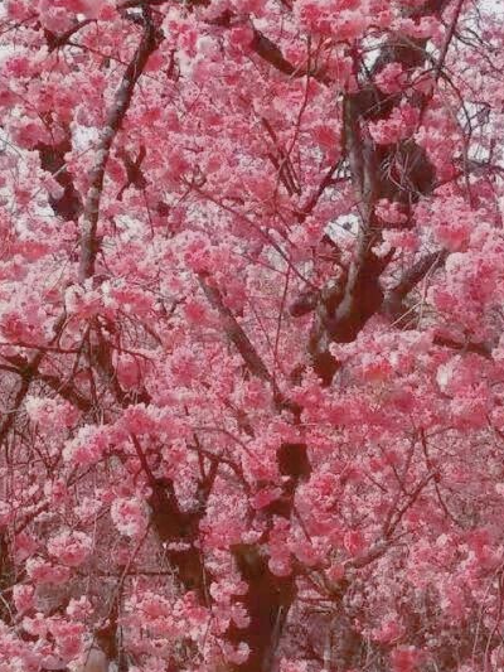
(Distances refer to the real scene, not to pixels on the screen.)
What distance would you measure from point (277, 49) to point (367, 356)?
1.86 metres

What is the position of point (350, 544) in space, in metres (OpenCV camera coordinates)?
(0.56, 1.17, 6.29)

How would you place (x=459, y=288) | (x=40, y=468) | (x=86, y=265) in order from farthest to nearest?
(x=40, y=468) → (x=459, y=288) → (x=86, y=265)

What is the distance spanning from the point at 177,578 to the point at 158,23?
322 cm

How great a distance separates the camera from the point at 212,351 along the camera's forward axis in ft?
22.4

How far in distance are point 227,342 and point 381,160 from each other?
1.75 m

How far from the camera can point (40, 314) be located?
405 cm

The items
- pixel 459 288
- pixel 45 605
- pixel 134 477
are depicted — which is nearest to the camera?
pixel 459 288

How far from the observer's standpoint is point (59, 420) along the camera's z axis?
467 cm

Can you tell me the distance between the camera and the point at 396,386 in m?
5.95

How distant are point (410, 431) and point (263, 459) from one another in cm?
214

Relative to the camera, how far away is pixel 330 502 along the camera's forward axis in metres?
6.08

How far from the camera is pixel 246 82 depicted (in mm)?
6387

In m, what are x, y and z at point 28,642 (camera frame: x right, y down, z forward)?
(-1.21, 1.65, 6.06)

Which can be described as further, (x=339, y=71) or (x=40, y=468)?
(x=40, y=468)

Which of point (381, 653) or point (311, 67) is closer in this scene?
point (311, 67)

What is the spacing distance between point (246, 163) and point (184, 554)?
2.29 metres

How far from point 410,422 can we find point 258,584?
1.34 metres

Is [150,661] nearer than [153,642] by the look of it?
No

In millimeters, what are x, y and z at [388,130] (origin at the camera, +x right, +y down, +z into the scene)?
(666, -1000, 5298)

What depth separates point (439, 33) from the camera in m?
6.04

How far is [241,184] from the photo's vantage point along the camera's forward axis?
620 centimetres

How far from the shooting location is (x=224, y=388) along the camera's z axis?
6318 millimetres
